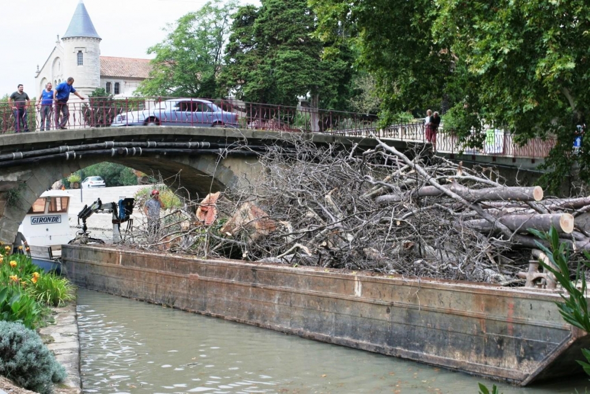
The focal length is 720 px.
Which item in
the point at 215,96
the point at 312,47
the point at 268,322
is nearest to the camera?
the point at 268,322

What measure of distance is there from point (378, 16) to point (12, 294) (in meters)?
15.3

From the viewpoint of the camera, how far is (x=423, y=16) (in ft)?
66.0

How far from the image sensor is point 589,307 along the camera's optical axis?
607cm

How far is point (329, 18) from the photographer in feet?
68.5

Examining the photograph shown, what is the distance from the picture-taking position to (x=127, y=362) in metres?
9.86

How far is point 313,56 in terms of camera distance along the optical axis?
39000mm

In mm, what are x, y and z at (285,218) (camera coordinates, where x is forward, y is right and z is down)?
(12797, -169, 378)

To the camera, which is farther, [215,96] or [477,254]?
[215,96]

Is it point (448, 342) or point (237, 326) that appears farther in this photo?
point (237, 326)

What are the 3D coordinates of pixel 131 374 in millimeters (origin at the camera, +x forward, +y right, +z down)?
(9219, -2095, 2260)

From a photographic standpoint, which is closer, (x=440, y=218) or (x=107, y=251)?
(x=440, y=218)

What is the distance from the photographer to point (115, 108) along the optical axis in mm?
19734

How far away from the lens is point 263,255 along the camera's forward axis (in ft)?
42.1

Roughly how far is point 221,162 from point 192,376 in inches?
539

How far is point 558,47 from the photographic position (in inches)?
592

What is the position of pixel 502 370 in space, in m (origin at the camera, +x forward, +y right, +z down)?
(8.20, 2.36, 1.97)

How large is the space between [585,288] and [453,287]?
256 inches

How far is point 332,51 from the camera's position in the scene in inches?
882

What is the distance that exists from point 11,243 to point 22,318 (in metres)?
12.0

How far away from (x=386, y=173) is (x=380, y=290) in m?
4.64

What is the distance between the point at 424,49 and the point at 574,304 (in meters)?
19.9

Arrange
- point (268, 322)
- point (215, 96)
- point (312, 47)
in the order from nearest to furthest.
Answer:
point (268, 322) < point (312, 47) < point (215, 96)
